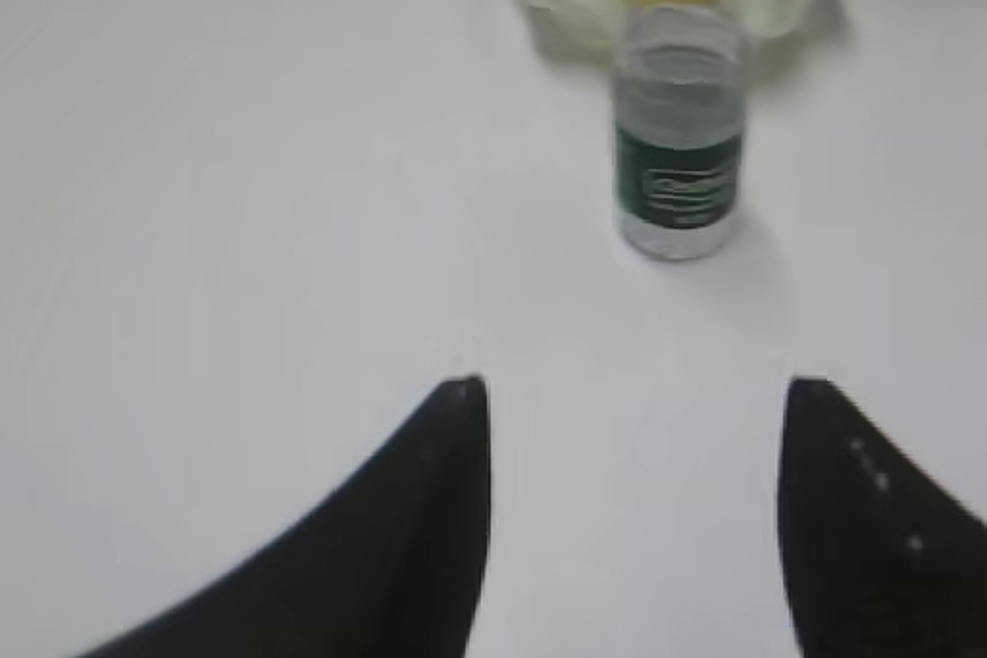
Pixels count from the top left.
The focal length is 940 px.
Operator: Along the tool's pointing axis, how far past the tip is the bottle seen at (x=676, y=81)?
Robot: Approximately 0.263 m.
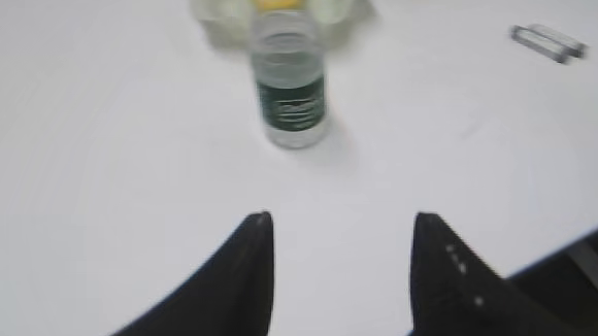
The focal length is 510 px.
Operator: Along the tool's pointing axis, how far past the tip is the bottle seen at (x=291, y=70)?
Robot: Approximately 0.266 m.
